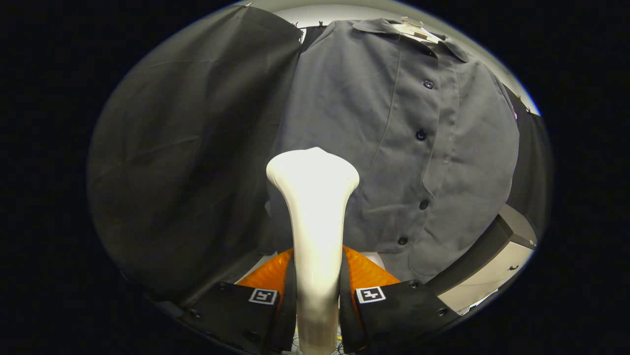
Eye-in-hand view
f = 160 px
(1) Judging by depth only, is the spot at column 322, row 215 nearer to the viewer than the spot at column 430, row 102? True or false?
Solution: True
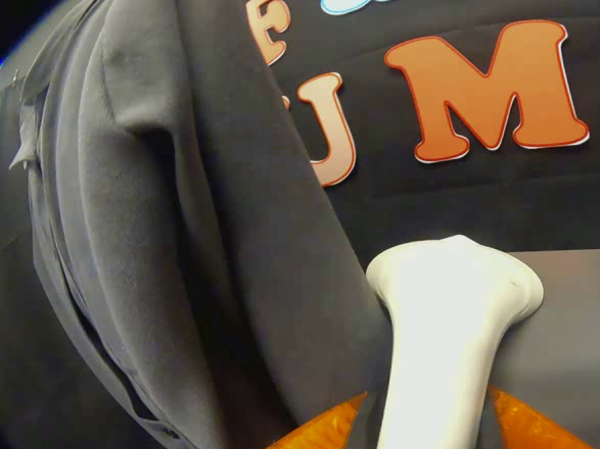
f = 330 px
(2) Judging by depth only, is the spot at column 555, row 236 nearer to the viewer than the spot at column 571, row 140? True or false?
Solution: False
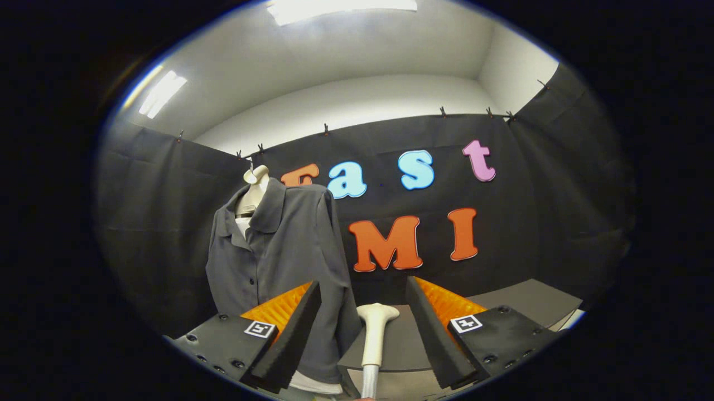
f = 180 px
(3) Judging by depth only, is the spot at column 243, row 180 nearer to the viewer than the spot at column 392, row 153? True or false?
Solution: False
